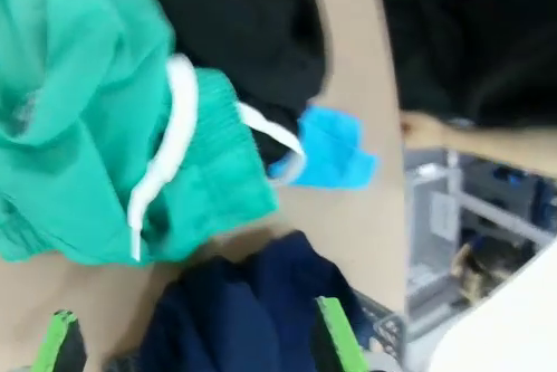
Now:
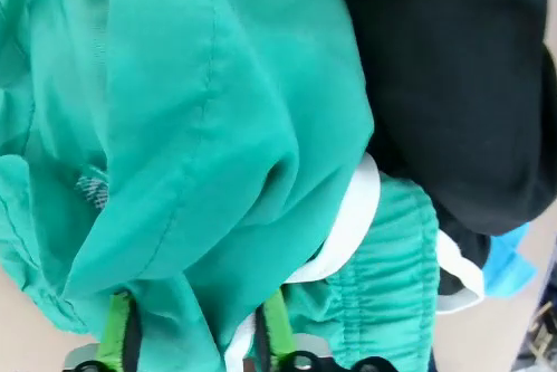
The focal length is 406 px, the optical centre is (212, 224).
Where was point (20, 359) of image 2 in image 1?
out of view
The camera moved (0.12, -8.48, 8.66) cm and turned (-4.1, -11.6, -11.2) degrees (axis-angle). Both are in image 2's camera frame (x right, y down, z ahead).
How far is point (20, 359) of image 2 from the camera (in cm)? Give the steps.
Match in image 1: out of view, so can't triangulate
Depth ~ 28.6 cm
